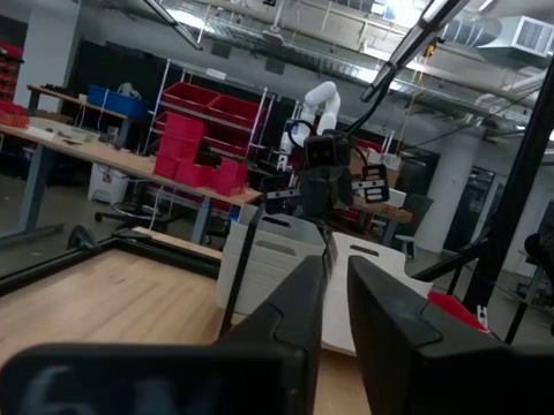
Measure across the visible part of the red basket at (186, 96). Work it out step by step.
Physical size ~ 45.3 cm
Edges: (166, 90), (209, 102)
Size in pixels = sqrt((209 - 166)**2 + (102 - 90)**2) = 45 px
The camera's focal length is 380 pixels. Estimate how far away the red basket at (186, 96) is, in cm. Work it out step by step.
Distance from the camera = focal length * physical size / size in pixels = 380 * 45.3 / 45 = 382.5 cm
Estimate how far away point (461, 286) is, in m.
0.770
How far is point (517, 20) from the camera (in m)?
3.505
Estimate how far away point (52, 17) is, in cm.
447.1
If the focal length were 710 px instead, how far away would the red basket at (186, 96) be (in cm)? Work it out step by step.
Distance from the camera = focal length * physical size / size in pixels = 710 * 45.3 / 45 = 714.7 cm
